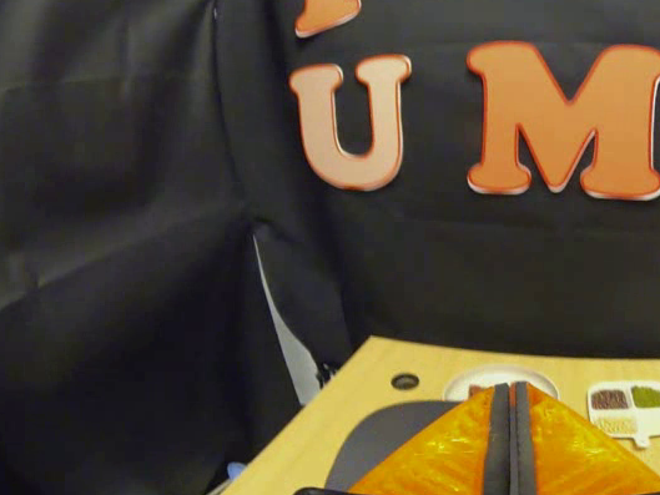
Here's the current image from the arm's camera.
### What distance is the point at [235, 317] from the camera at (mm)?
1153mm

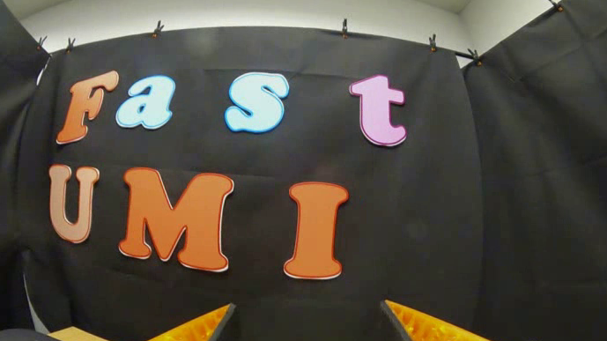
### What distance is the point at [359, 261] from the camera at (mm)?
748mm

